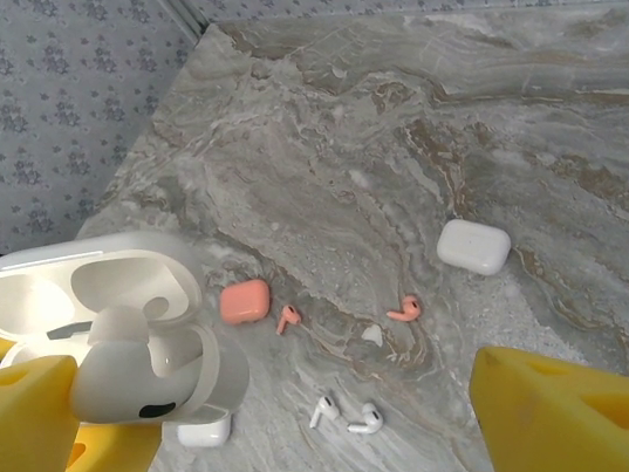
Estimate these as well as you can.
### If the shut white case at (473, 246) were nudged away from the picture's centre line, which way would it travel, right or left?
right

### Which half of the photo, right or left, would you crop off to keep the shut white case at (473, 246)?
left

